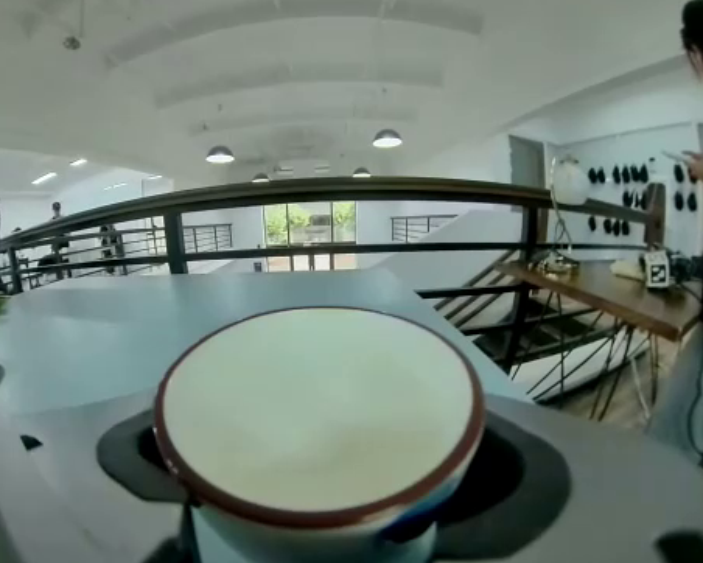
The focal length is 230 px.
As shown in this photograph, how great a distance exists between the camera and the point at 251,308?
0.34m

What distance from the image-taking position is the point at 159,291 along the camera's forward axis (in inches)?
16.06

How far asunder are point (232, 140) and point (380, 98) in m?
3.43

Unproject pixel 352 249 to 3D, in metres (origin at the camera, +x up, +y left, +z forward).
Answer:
(0.112, -0.004, 0.817)

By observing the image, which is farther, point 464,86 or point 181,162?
point 181,162

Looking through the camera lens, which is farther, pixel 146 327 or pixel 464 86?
pixel 464 86

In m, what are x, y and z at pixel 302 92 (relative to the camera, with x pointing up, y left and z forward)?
(3.556, 0.825, 3.588)

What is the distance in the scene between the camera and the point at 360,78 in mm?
3346

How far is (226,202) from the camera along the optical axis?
2.209 feet

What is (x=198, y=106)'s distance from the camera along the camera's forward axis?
3.27 m

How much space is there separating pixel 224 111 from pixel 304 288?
17.313 feet

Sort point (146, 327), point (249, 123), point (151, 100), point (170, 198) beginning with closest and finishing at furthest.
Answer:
point (146, 327) → point (170, 198) → point (151, 100) → point (249, 123)

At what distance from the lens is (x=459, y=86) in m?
2.99

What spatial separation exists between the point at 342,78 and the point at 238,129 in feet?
8.34

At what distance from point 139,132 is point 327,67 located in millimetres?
3698

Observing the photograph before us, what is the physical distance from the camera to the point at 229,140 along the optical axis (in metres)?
4.48

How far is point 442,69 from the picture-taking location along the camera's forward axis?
304.9cm
